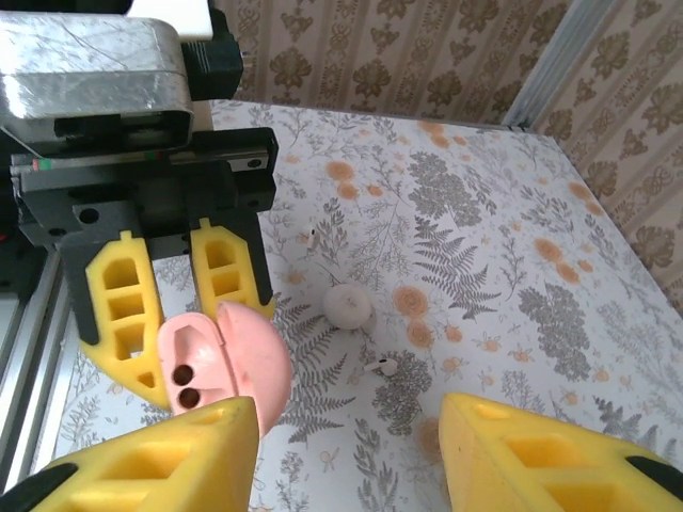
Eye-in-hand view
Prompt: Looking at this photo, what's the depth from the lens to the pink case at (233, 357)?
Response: Roughly 14.2 centimetres

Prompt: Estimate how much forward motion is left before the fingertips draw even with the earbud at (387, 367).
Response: Roughly 24.5 centimetres

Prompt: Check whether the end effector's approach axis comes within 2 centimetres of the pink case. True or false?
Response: False

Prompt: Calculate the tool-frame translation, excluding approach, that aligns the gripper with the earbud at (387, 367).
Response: Right by 4.2 centimetres and down by 19.3 centimetres

